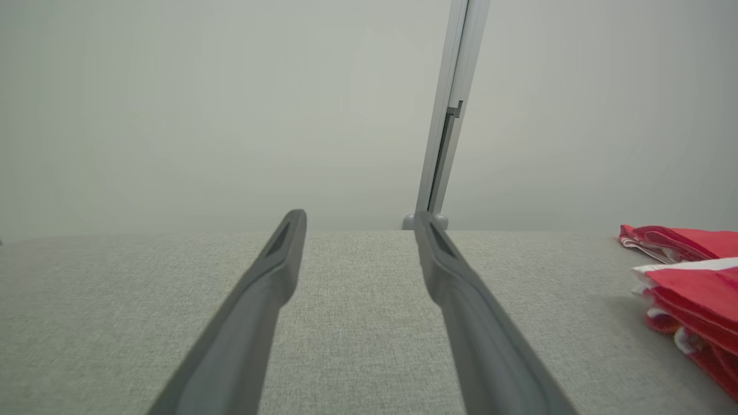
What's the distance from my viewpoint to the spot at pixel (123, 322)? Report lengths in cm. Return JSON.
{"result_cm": 20.6}

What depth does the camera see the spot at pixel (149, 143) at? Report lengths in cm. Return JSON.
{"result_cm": 54.5}

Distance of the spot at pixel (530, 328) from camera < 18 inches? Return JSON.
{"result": true}

